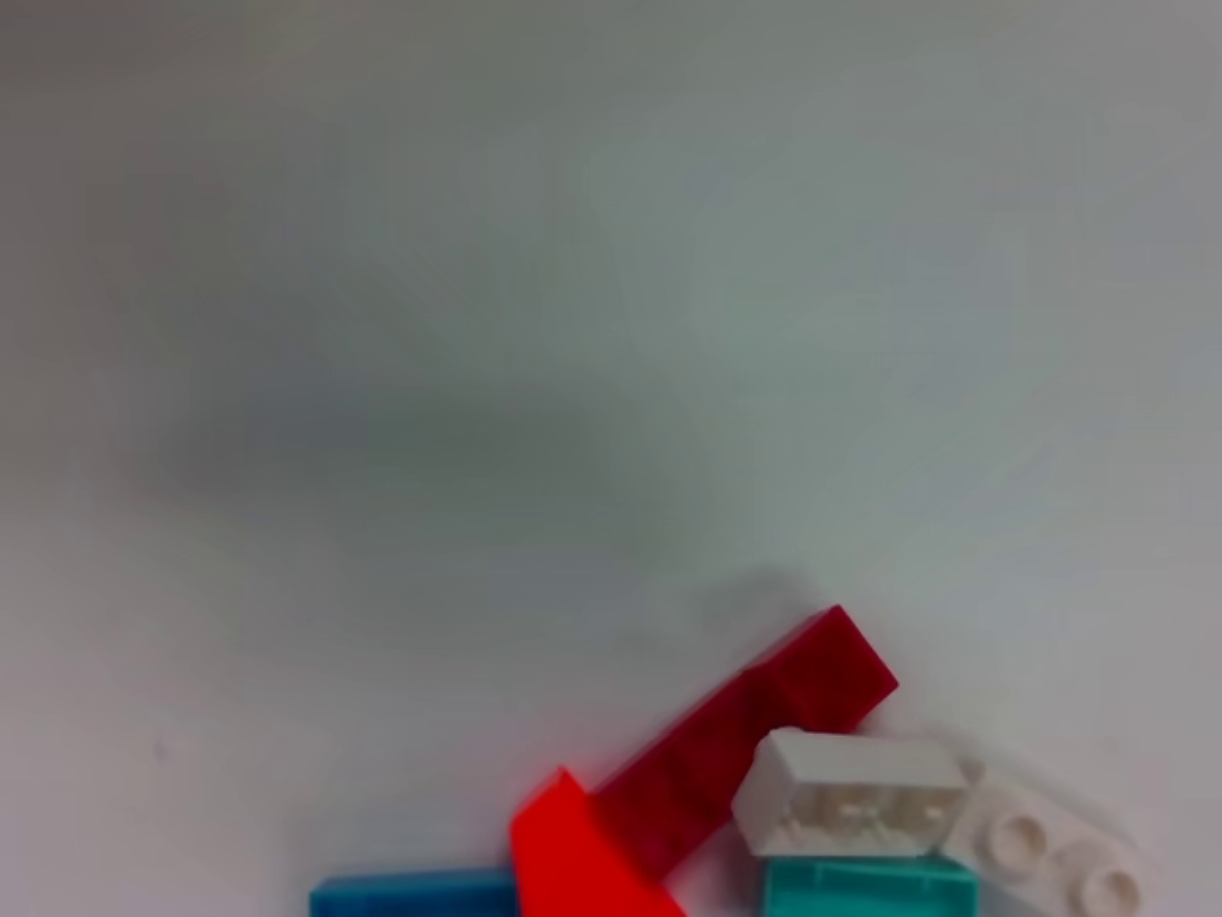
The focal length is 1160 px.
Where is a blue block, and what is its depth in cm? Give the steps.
Pixel: (804, 887)
Opposite edges: (764, 887), (976, 887)
Apparent size = 976 - 764 = 212 px
Real size ~ 3.1 cm
Depth = focal length * real size / apparent size = 1160 * 3.1 / 212 = 17.0 cm
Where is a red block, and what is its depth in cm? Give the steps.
Pixel: (821, 679)
Opposite edges: (617, 840), (867, 645)
Apparent size = sqrt((867 - 617)**2 + (840 - 645)**2) = 317 px
Real size ~ 4.8 cm
Depth = focal length * real size / apparent size = 1160 * 4.8 / 317 = 17.6 cm
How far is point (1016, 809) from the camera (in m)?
0.18
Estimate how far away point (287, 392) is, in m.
0.19
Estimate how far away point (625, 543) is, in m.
0.19
